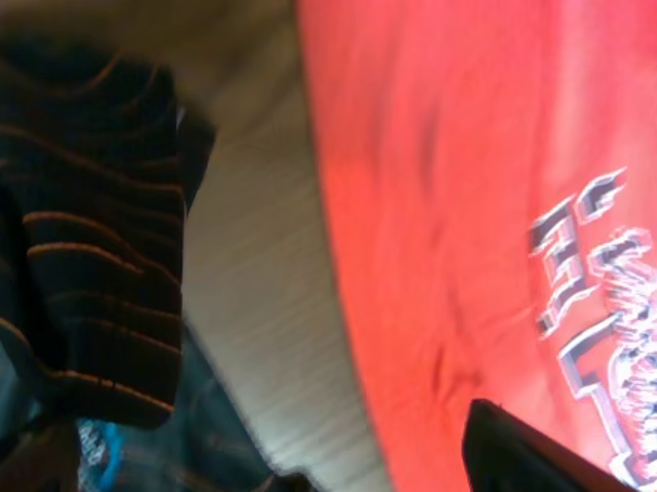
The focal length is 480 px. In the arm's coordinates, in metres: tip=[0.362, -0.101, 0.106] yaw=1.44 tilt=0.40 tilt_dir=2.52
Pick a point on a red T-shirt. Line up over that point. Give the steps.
Red T-shirt: at (527, 135)
Spot straight below the gripper: (215, 323)
Error right in the picture ≈ 0.135 m
Error up in the picture ≈ 0.082 m
Picture right, in the arm's axes = (cos(yaw), sin(yaw)) = (cos(1.44), sin(1.44)) = (0.130, 0.991)
Picture up, in the arm's axes = (-sin(yaw), cos(yaw)) = (-0.991, 0.130)
Move = error right × picture right + error up × picture up = 0.135 × (0.130, 0.991) + 0.082 × (-0.991, 0.130) = (-0.064, 0.144) m
Target = tip + move = (0.362, -0.101) + (-0.064, 0.144) = (0.298, 0.043) m
Length of the move = √((-0.064)² + 0.144²) = 0.158 m
Already lined up (within 0.02 m)? 0.158 ≥ 0.02, so no
